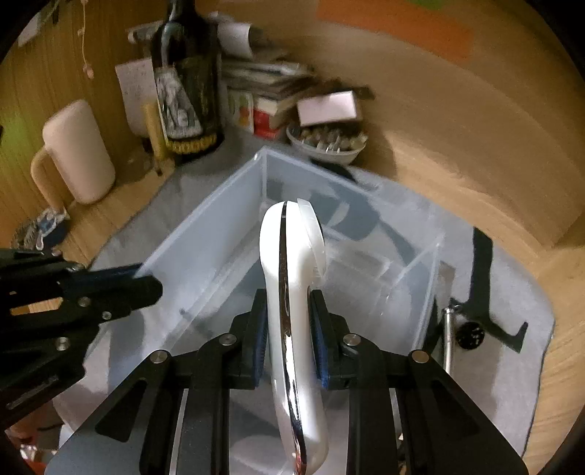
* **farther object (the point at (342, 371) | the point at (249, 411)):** The point at (249, 411).
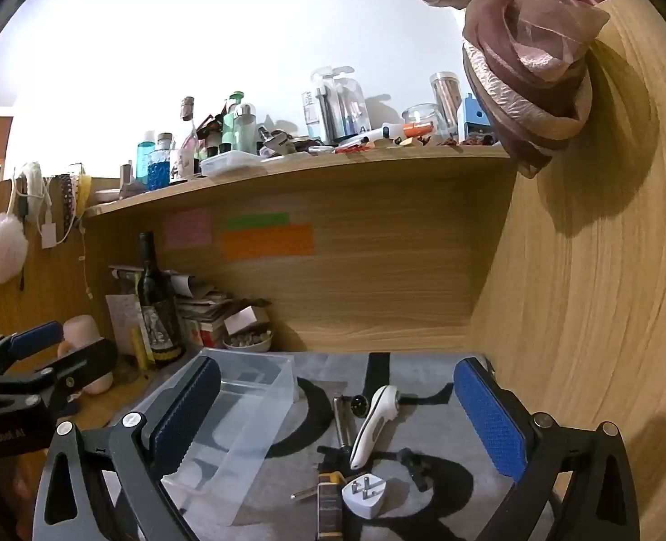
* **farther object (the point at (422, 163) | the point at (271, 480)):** The point at (422, 163).
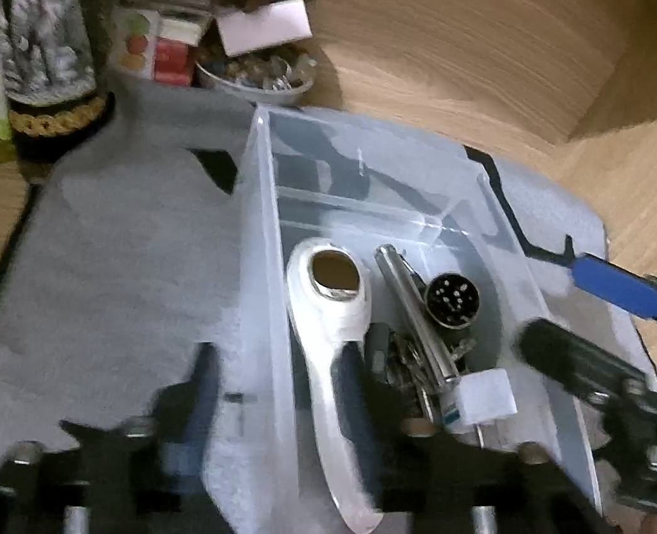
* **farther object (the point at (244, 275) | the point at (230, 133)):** The point at (230, 133).
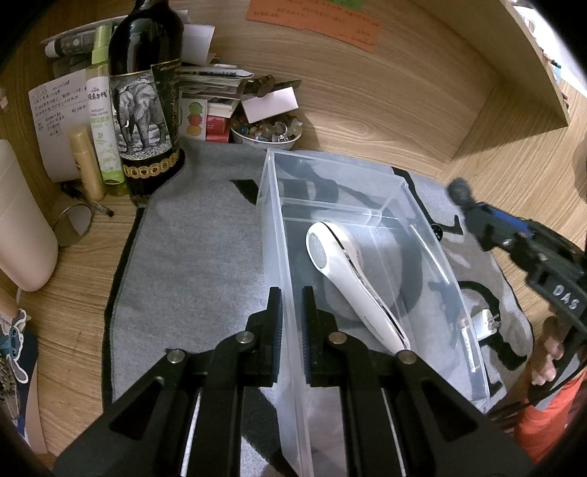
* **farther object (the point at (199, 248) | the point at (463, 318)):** The point at (199, 248).
